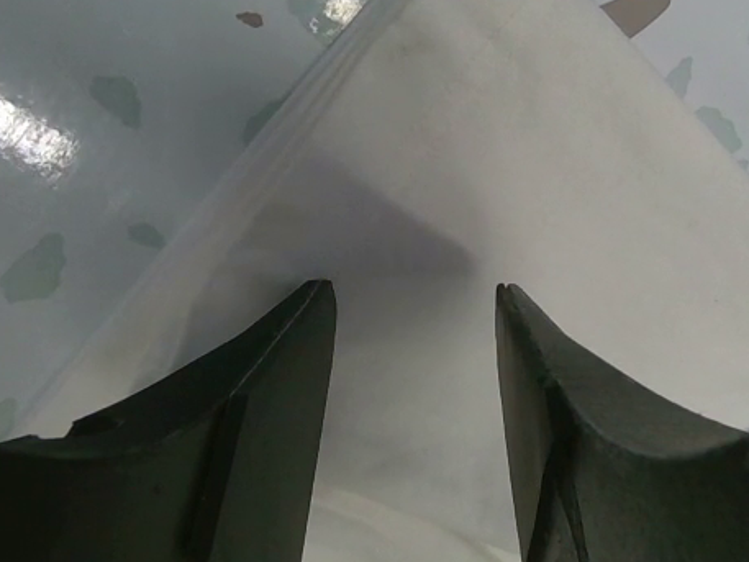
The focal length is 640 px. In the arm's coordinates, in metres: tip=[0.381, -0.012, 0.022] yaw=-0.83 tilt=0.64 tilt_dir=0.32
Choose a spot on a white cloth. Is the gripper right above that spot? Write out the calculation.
White cloth: at (482, 136)
Where the gripper would land: (400, 276)
Error right in the picture ≈ 0.020 m
Error up in the picture ≈ 0.034 m
Picture right, in the arm's axes = (cos(yaw), sin(yaw)) = (cos(-0.83), sin(-0.83)) = (0.675, -0.738)
Picture up, in the arm's axes = (-sin(yaw), cos(yaw)) = (0.738, 0.675)
Move = error right · picture right + error up · picture up = 0.020 · (0.675, -0.738) + 0.034 · (0.738, 0.675) = (0.039, 0.008) m
Target = tip + move = (0.381, -0.012) + (0.039, 0.008) = (0.420, -0.004) m
Length of the move = √(0.039² + 0.008²) = 0.040 m
Lined up (within 0.02 m)? 0.040 ≥ 0.02, so no
